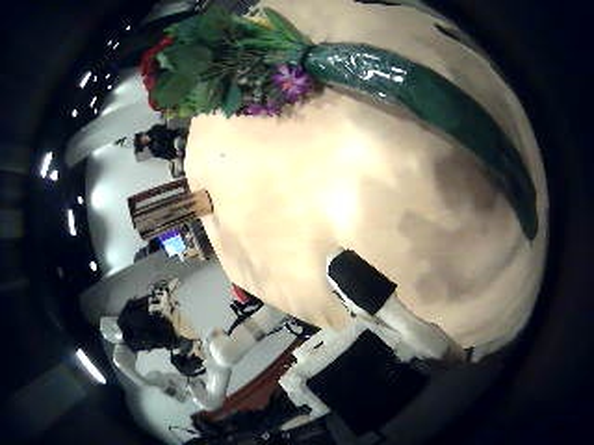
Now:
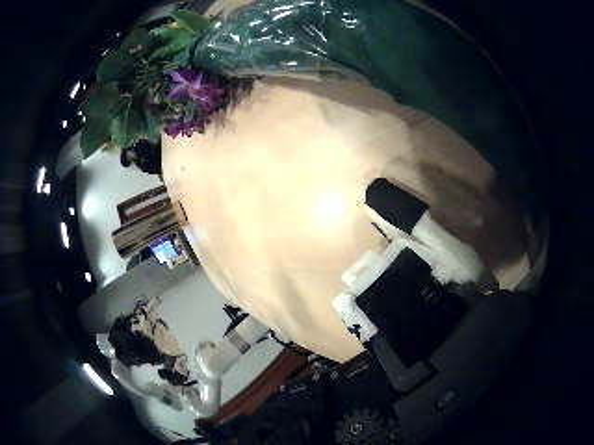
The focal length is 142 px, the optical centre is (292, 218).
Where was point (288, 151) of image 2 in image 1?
[351, 140]
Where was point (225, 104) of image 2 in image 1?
[295, 100]
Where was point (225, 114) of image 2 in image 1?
[293, 107]
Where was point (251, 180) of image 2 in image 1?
[313, 160]
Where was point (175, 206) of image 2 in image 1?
[198, 195]
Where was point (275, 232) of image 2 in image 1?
[329, 202]
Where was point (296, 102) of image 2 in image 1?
[359, 110]
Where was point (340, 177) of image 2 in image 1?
[386, 158]
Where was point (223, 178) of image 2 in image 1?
[280, 160]
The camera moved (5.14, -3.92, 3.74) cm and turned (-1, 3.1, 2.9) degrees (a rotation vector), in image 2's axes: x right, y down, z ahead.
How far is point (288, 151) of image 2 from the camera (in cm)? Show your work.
In image 1: (351, 140)
Lens distortion: too large to triangulate
Depth ≈ 9.1 cm
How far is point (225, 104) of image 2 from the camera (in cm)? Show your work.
In image 1: (295, 100)
Lens distortion: too large to triangulate
Depth ≈ 10.7 cm
